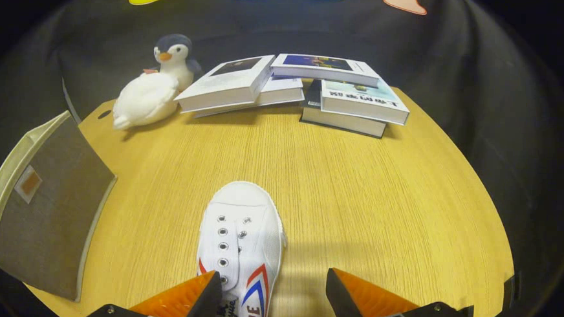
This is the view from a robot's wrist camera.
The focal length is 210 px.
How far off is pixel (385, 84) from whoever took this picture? It's about 17.6 inches away.
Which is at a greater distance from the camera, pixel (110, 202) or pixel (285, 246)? Pixel (110, 202) is farther.
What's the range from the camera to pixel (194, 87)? About 16.4 inches from the camera.
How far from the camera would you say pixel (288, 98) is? I'd say 16.1 inches.
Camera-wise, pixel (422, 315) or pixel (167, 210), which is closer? Going with pixel (422, 315).
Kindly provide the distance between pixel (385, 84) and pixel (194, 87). They're about 17.2 inches apart.
